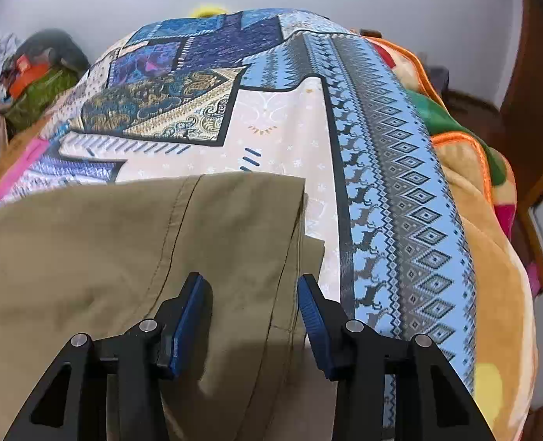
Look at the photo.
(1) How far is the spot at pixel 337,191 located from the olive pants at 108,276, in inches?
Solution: 5.7 inches
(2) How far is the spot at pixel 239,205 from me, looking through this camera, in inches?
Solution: 4.9 inches
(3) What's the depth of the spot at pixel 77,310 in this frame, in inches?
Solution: 3.5 inches
